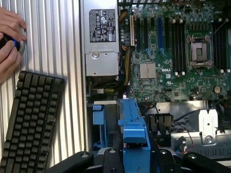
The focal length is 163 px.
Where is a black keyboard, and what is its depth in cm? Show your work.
Location: (31, 124)
Opposite edges: (9, 121), (53, 130)
Size in pixels = √((53 - 9)² + (130 - 121)²) = 45 px
Physical size ≈ 12.5 cm
Depth = focal length × physical size / size in pixels = 163 × 12.5 / 45 = 45.3 cm
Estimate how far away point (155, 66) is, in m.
0.47
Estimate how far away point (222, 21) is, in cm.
47.2
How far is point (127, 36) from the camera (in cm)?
46.4
